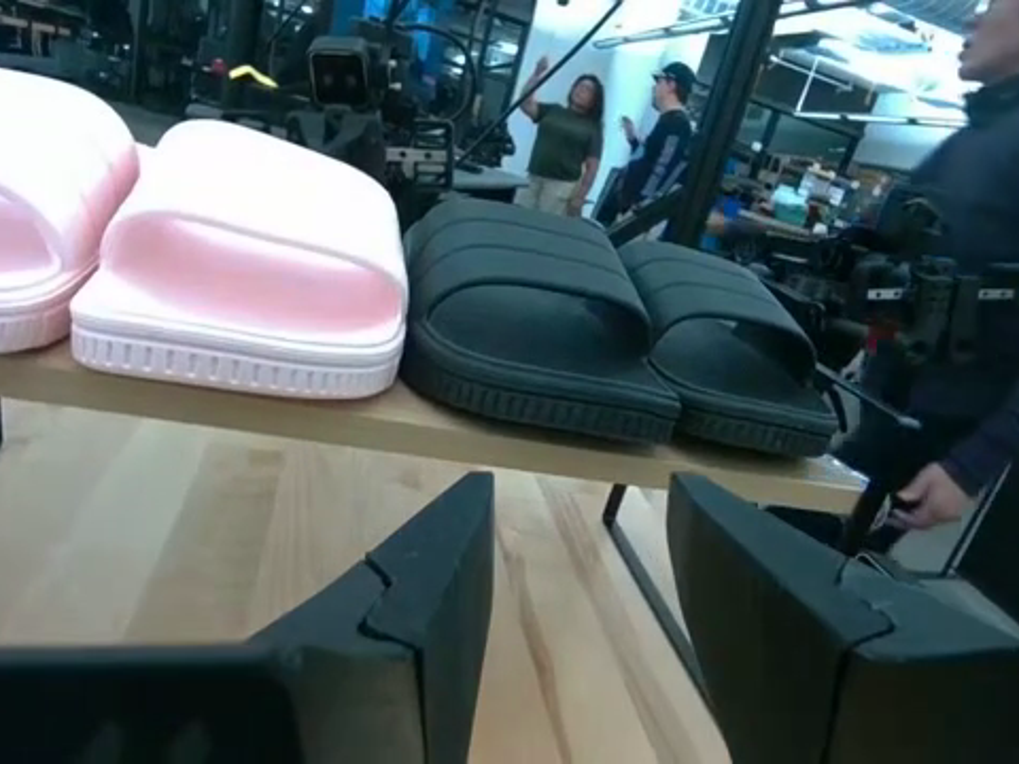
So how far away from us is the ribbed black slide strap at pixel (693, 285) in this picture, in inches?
Relative to the camera, the ribbed black slide strap at pixel (693, 285) sits at a depth of 11.9 in.
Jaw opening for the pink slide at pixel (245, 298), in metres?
The real width of the pink slide at pixel (245, 298) is roughly 0.096 m.
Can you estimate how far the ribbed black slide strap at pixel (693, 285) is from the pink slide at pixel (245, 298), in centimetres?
Measured in 3D, the distance from the pink slide at pixel (245, 298) to the ribbed black slide strap at pixel (693, 285) is 18.3 cm.
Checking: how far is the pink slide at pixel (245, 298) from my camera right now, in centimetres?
The range from the camera to the pink slide at pixel (245, 298) is 22.5 cm.
